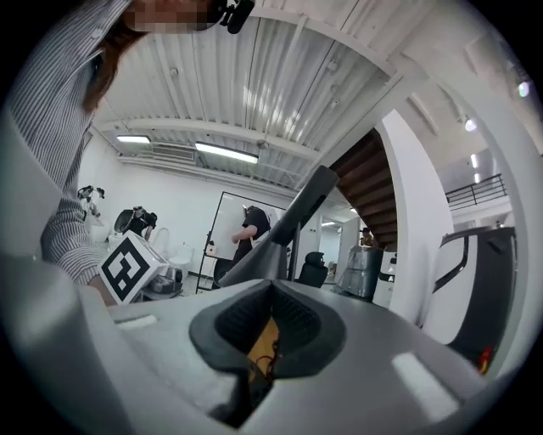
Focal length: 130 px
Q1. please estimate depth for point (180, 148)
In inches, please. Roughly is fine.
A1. 96 inches

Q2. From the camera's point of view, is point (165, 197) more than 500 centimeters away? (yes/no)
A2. No

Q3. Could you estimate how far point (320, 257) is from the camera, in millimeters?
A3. 1341 millimeters

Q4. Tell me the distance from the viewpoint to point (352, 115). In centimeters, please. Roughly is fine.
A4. 126 centimeters

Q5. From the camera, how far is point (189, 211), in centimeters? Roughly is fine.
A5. 298 centimeters

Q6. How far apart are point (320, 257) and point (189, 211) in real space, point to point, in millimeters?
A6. 3189 millimeters

